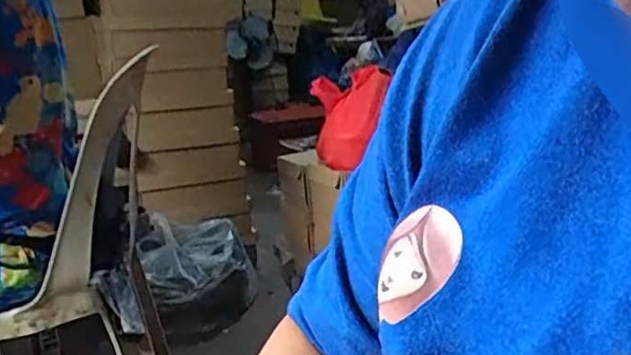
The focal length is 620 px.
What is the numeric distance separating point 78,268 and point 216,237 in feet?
2.781

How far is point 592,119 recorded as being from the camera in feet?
0.583

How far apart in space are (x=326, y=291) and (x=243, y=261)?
1475mm

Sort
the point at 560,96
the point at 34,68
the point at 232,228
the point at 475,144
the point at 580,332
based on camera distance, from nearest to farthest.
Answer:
the point at 580,332
the point at 560,96
the point at 475,144
the point at 34,68
the point at 232,228

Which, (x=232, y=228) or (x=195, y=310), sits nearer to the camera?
(x=195, y=310)

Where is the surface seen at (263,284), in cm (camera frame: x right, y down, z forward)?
(-15.0, 31.1, 181.0)

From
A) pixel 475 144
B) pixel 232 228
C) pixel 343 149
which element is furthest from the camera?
pixel 232 228

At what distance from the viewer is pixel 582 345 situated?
0.528ft

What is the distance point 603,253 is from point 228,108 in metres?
1.983

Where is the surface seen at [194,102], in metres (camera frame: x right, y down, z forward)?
(-0.373, -0.231, 1.910)

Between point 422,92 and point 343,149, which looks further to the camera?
point 343,149

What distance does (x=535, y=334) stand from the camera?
6.78 inches

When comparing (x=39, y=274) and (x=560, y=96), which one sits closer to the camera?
(x=560, y=96)

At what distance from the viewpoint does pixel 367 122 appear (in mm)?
1130

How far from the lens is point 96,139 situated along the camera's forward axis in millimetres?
898

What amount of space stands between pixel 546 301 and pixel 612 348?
0.024m

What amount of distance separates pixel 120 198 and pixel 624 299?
5.648 ft

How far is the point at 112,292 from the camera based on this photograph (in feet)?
3.315

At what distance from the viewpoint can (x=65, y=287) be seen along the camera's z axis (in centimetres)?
94.5

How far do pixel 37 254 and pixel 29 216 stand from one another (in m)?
0.057

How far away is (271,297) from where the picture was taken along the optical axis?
1.826m

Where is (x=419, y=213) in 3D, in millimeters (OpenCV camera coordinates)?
(38, 13, 229)

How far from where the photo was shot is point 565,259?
0.581ft
